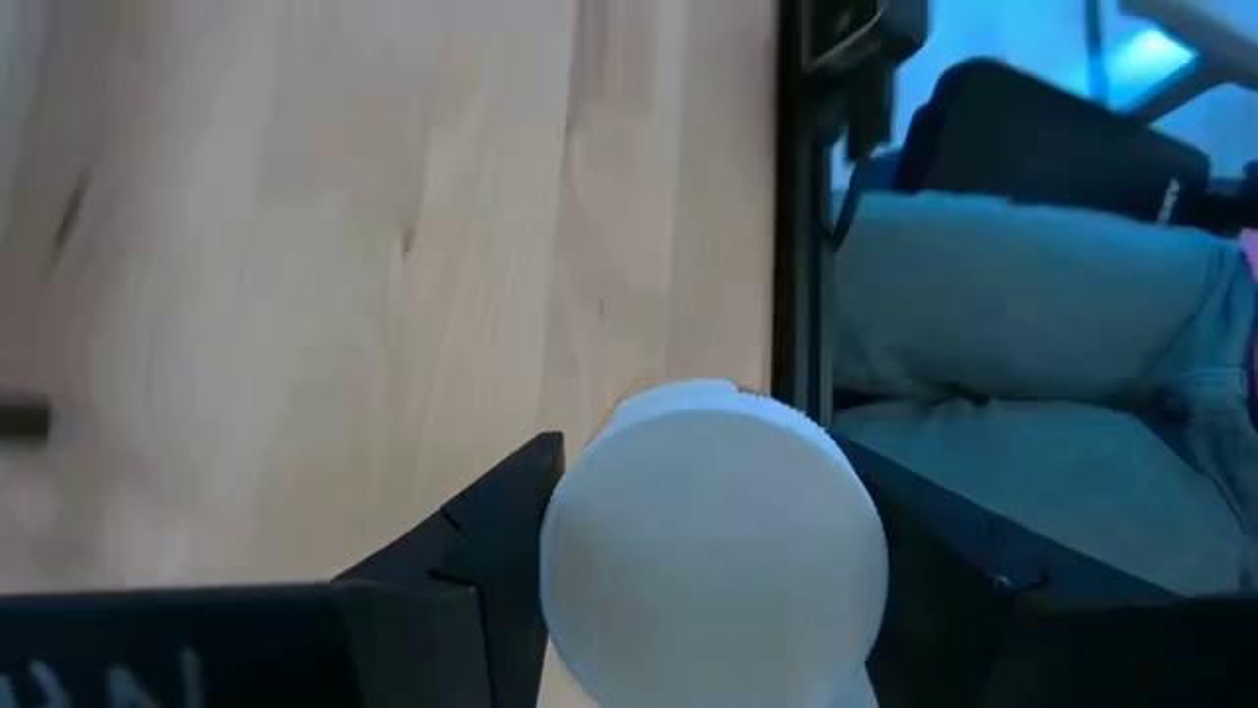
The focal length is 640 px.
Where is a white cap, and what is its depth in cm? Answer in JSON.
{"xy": [714, 543], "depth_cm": 8.1}
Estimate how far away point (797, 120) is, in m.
0.28
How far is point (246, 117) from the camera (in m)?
0.20
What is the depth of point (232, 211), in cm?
19.1
